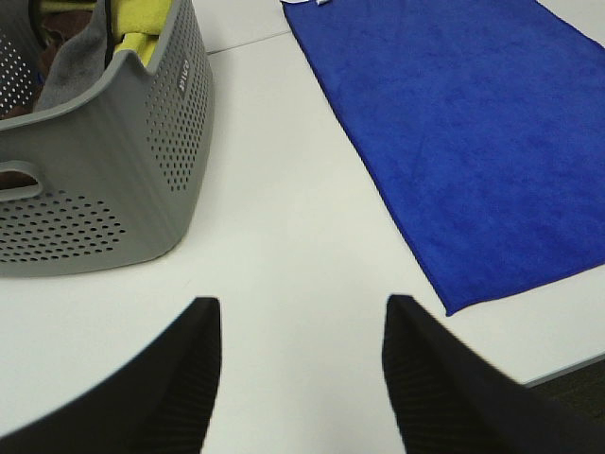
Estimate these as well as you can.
(1) what's the real distance the surface at (540,383) to the surface at (578,368)
(in inches)
Solution: 1.2 inches
(2) What distance is the surface at (578,368) from the camera at (inches)?
Solution: 13.6 inches
(3) Find the depth of the surface at (540,383). (in inches)
Solution: 13.6 inches
(4) What is the true 3D distance from the surface at (250,368) to the surface at (481,105) (inches)?
Solution: 15.1 inches
(5) For this photo, is the surface at (509,148) or the surface at (250,368) closer to the camera?
Solution: the surface at (250,368)
